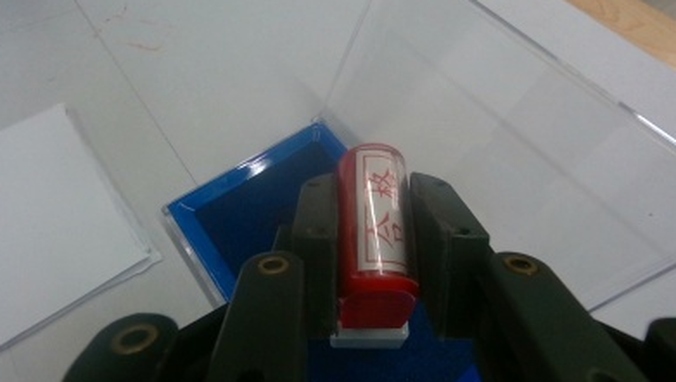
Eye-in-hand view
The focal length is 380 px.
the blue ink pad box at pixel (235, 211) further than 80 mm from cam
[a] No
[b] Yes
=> b
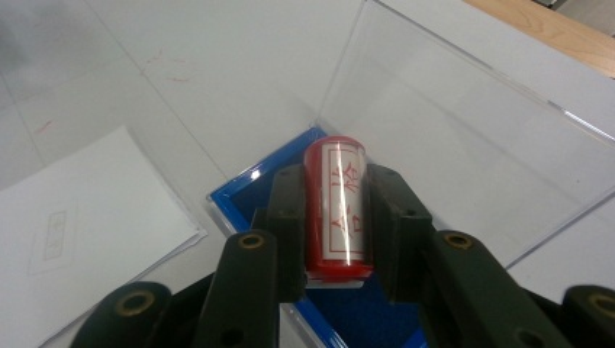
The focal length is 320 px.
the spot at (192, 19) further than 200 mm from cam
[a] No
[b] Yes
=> b
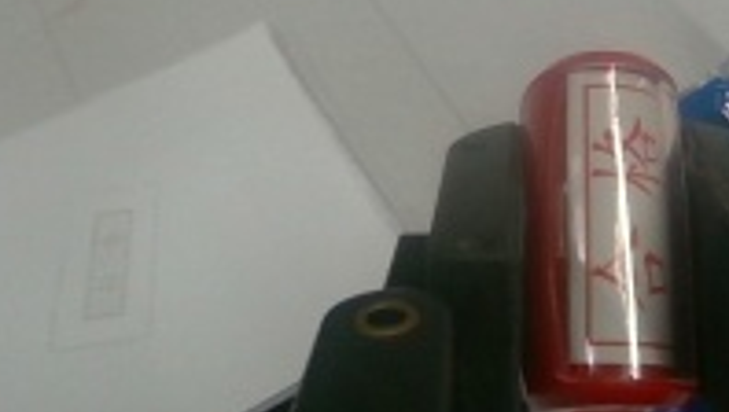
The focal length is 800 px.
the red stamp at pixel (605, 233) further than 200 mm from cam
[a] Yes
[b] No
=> b
